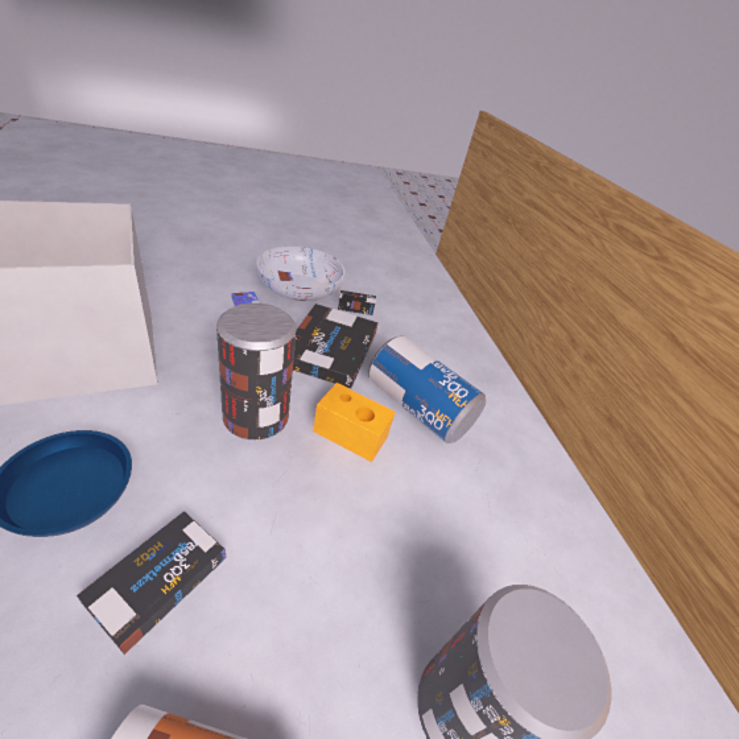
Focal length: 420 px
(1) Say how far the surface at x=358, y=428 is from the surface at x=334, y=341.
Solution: 0.158 m
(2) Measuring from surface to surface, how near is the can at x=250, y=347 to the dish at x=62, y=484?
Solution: 0.083 m
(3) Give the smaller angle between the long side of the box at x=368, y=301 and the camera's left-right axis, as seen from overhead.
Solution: 0 deg
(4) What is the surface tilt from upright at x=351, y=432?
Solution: 0 deg
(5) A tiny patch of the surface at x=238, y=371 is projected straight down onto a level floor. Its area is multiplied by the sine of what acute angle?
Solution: 0 deg
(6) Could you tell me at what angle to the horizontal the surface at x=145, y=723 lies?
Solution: 46 deg
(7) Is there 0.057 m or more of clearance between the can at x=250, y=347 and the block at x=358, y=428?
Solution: no
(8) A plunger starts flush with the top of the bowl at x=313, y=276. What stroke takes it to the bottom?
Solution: 0.035 m
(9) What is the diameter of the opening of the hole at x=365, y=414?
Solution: 0.019 m
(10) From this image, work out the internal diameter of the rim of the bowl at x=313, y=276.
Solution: 0.123 m
